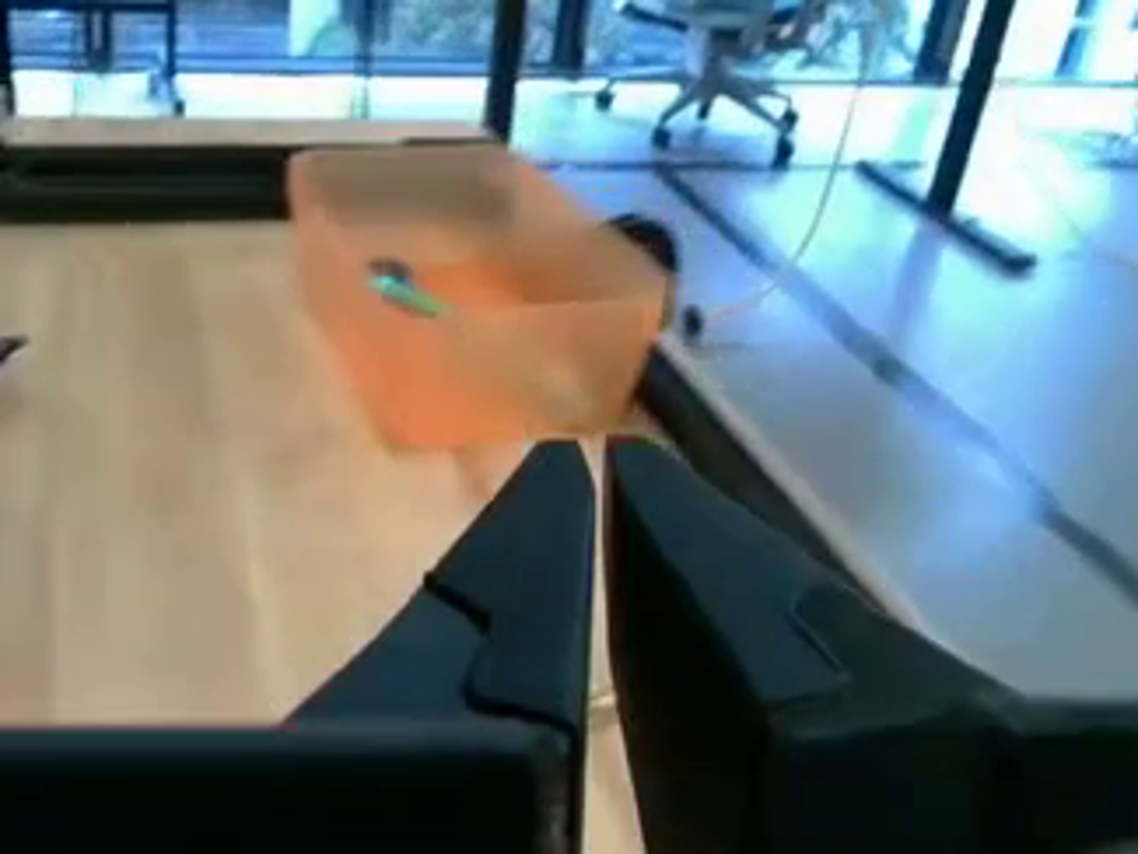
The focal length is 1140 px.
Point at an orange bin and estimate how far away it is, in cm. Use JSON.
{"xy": [502, 372], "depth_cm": 46.3}
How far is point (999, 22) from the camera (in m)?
2.974
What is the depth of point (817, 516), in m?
0.428
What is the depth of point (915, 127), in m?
3.790
